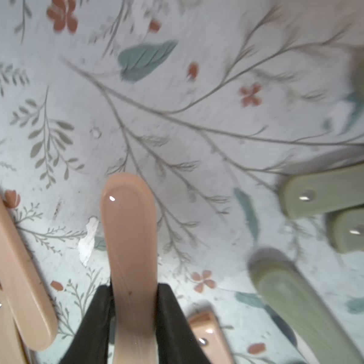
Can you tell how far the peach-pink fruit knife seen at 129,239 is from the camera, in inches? 3.0 inches.
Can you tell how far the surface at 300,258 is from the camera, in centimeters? 13.5 centimeters.
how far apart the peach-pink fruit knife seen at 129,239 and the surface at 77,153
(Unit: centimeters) 6.8 centimeters.
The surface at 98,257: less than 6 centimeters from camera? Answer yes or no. No.
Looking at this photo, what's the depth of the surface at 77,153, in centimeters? 11.3 centimeters.
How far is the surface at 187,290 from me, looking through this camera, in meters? 0.132 meters.
